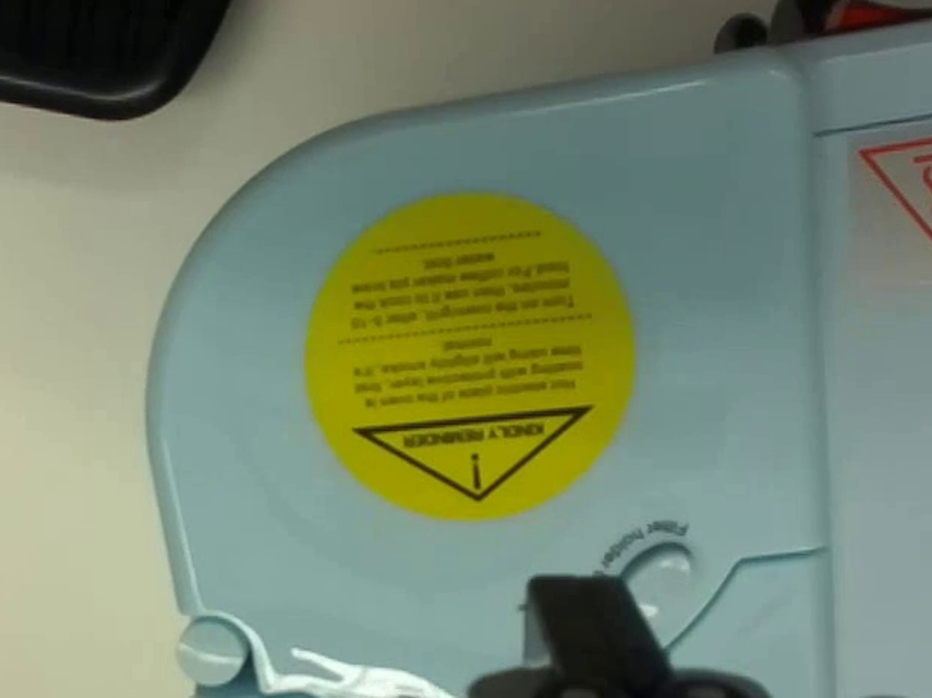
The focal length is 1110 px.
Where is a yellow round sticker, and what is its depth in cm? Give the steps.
Pixel: (472, 319)
Endpoints: (305, 357), (633, 357)
Span in pixels = 633 - 305 = 328 px
Actual span: about 6.4 cm
Distance = focal length * actual span / span in pixels = 1110 * 6.4 / 328 = 21.7 cm
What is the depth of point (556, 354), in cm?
21.6
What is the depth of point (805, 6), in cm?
25.0
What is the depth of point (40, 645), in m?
0.471
